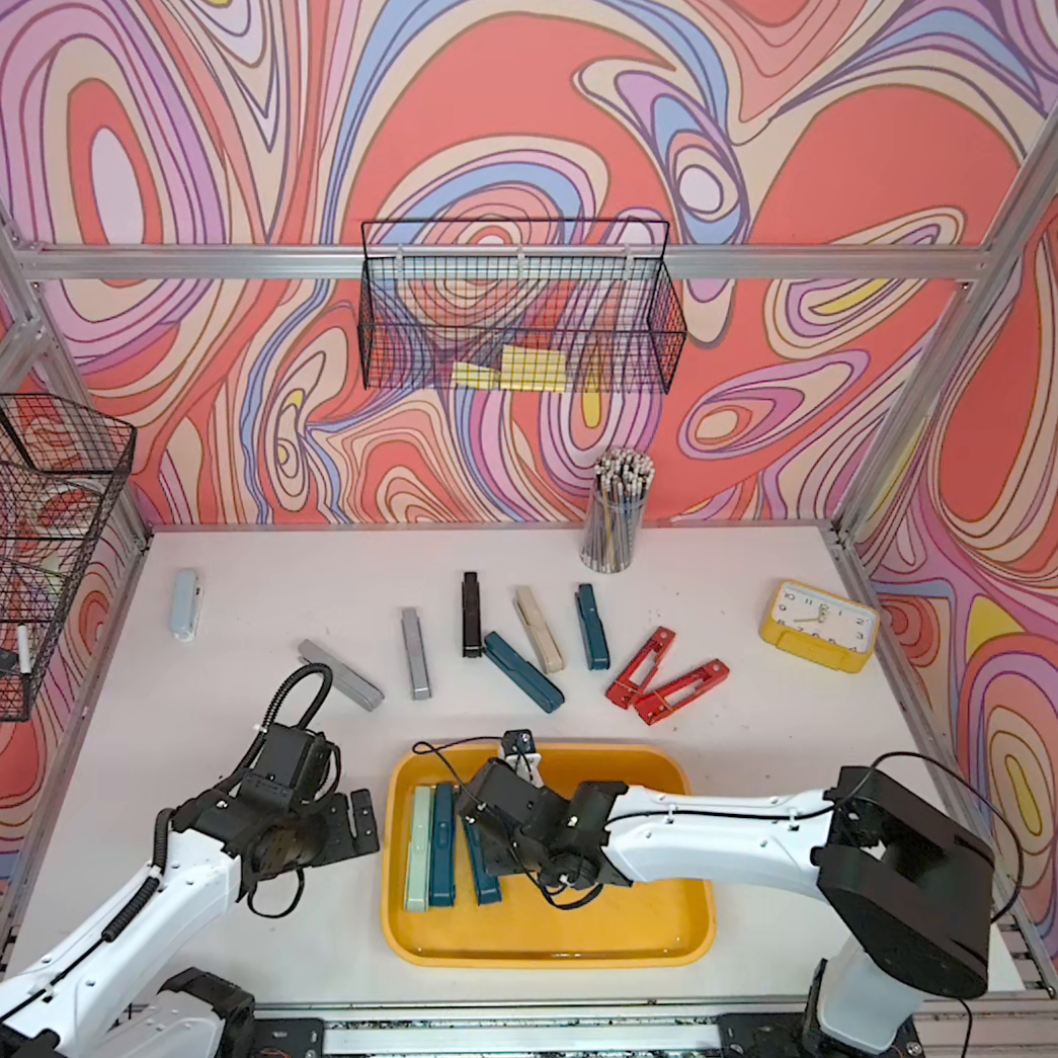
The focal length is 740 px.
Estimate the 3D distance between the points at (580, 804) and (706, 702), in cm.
43.9
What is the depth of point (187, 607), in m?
1.078
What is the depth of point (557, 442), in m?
1.157
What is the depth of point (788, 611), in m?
1.092
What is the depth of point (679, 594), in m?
1.144
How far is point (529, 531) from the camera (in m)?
1.270
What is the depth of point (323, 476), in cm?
119.3
